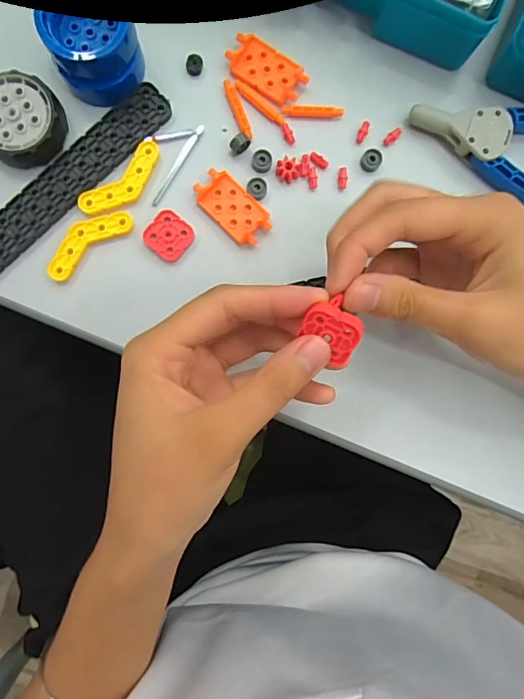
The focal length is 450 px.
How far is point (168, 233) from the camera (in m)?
0.266
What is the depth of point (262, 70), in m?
0.268
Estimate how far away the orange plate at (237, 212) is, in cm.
26.9
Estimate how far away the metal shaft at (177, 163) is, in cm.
27.2
